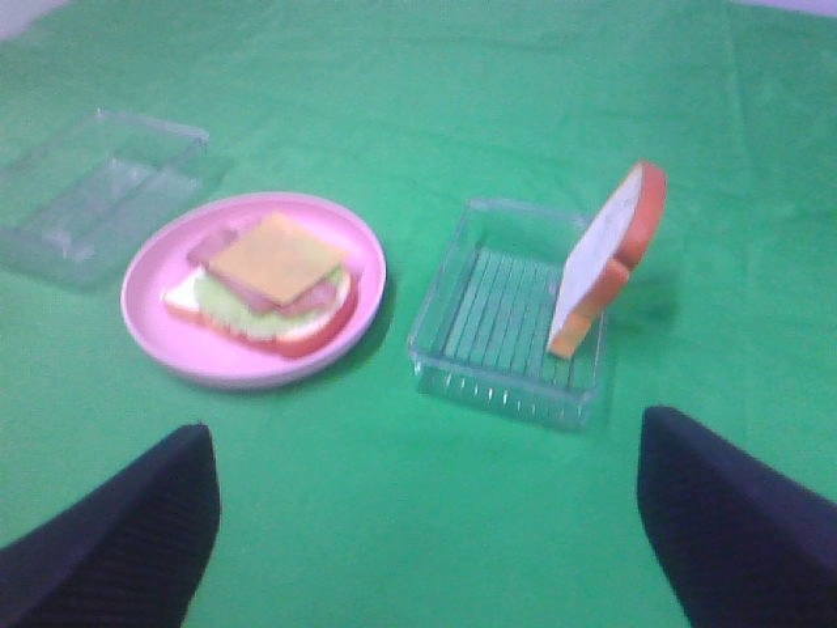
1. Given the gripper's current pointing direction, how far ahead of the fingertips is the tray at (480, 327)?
384 millimetres
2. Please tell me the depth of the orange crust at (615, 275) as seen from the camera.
447 millimetres
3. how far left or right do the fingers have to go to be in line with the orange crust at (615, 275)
141 millimetres right
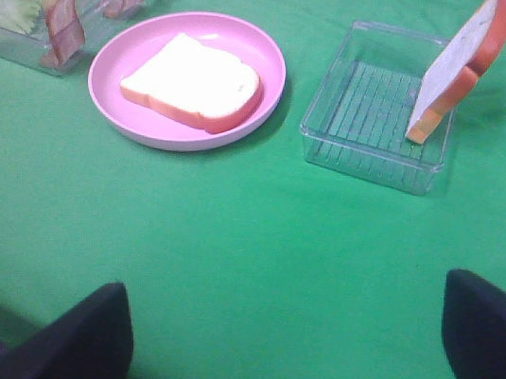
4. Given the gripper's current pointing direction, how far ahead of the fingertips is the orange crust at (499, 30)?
313 millimetres
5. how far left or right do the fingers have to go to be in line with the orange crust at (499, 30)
190 millimetres right
